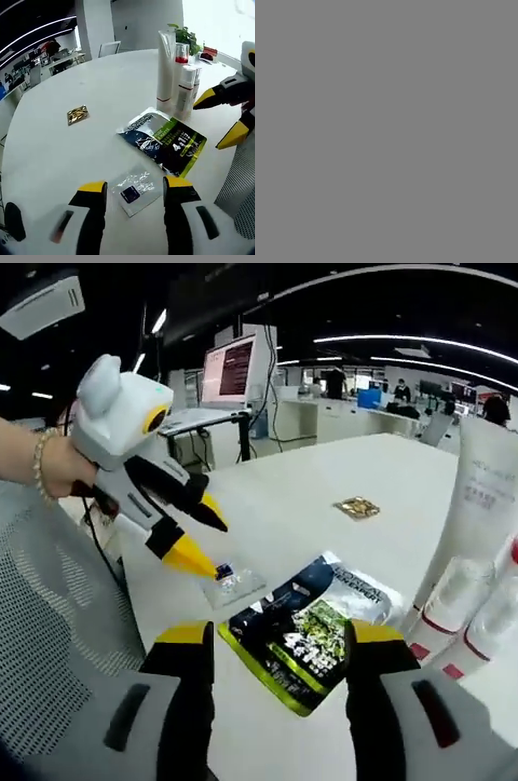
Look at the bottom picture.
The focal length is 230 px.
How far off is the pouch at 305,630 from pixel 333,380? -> 4503 millimetres.
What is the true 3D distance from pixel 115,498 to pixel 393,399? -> 3338 millimetres.
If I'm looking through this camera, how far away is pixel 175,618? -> 212 millimetres.
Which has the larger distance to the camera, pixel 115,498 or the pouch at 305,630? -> The pouch at 305,630.
